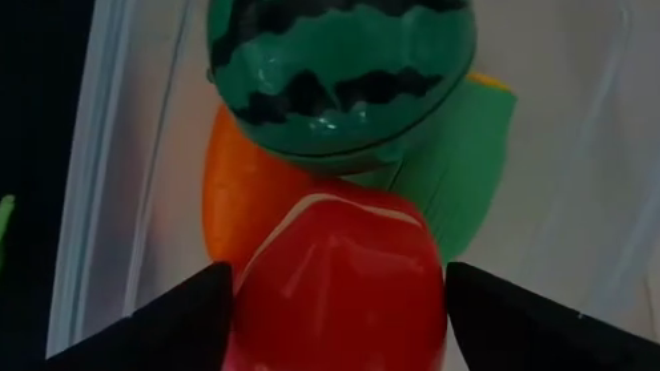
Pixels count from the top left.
Q1. How far back from the lens is the surface at column 406, row 240? Report lengths in centimeters. Leave out the unit.
A1. 10.5

Q2. Could you work out the distance between the surface at column 406, row 240 and the surface at column 97, row 83? Report lengths in centimeters. Leave out the unit.
A2. 13.4

Q3. How far back from the lens is the surface at column 321, row 141? Report lengths in centimeters. Leave out the unit.
A3. 9.6

